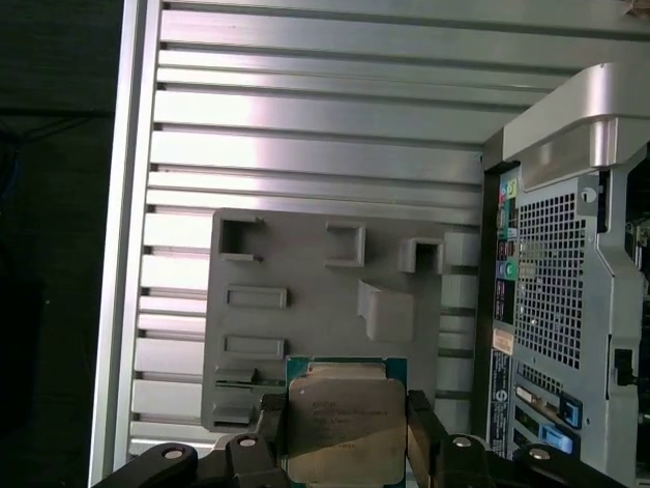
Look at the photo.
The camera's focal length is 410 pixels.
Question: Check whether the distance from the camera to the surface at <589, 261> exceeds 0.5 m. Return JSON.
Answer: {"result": false}

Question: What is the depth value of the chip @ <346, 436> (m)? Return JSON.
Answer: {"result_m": 0.147}

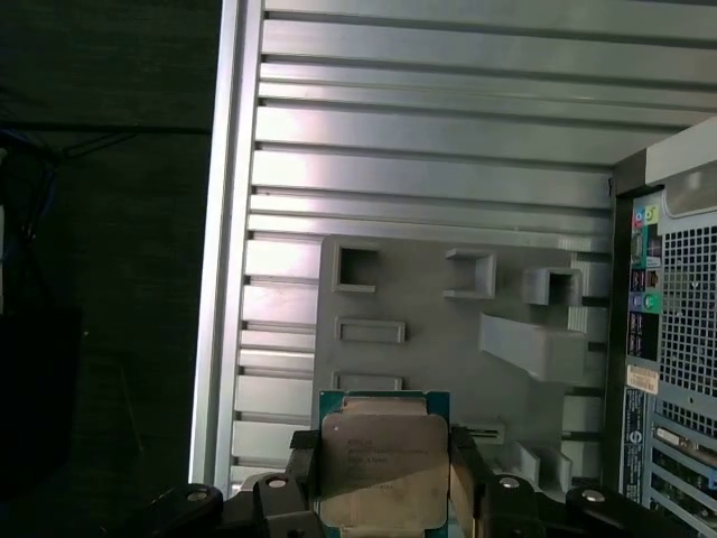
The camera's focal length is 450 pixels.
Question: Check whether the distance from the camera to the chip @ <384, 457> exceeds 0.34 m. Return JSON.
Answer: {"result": false}

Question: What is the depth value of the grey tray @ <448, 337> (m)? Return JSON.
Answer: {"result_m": 0.384}

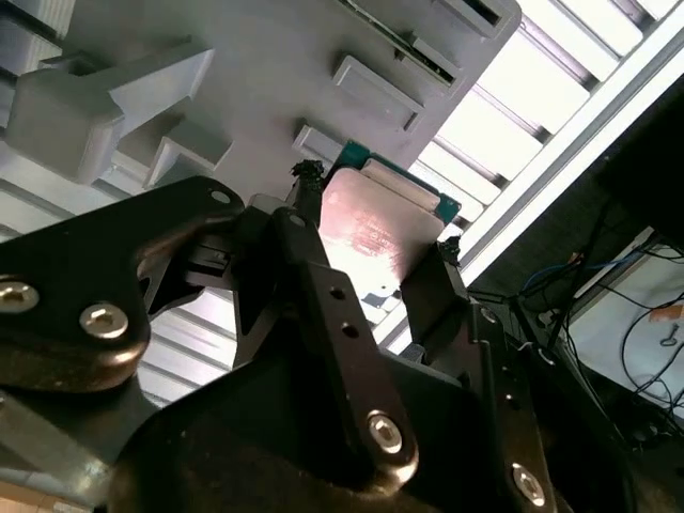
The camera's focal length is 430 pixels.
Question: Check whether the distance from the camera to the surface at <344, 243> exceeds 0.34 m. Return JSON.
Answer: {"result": false}

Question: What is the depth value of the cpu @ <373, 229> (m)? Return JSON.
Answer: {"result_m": 0.142}

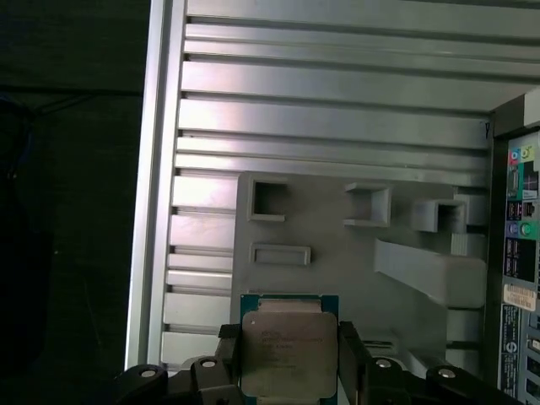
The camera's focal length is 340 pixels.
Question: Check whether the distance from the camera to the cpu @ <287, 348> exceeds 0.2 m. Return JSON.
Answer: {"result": false}

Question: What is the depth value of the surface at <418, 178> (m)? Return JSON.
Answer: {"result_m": 0.343}

